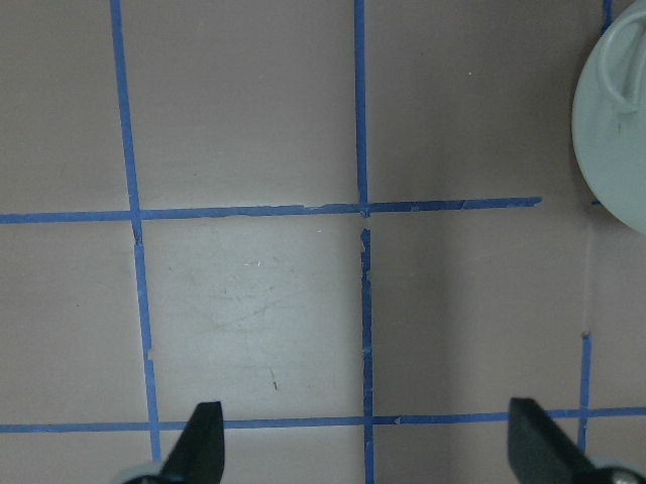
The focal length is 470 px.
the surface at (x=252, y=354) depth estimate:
51.9 cm
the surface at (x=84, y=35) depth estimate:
45.3 cm
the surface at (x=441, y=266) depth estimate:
50.1 cm
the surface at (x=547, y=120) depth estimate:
47.0 cm
